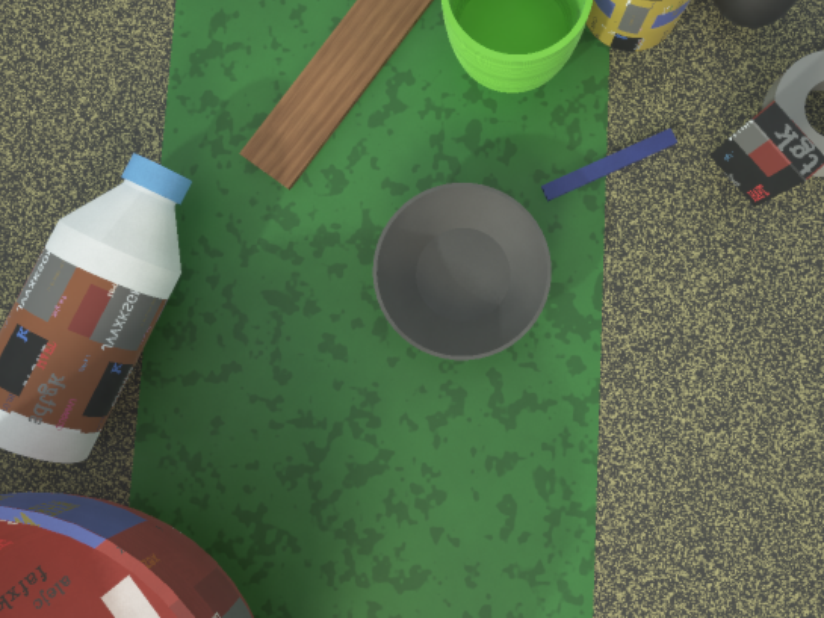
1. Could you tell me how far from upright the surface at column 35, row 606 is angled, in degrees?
approximately 90 degrees
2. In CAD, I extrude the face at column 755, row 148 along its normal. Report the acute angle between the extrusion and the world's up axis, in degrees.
approximately 90 degrees
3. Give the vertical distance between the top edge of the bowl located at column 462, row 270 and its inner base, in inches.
approximately 0.9 inches
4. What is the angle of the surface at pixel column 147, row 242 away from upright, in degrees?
approximately 37 degrees
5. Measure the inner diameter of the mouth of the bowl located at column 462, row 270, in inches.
approximately 3.3 inches
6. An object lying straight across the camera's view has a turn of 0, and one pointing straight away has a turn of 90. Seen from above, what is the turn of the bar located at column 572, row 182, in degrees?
approximately 24 degrees
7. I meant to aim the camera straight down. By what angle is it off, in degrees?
approximately 6 degrees
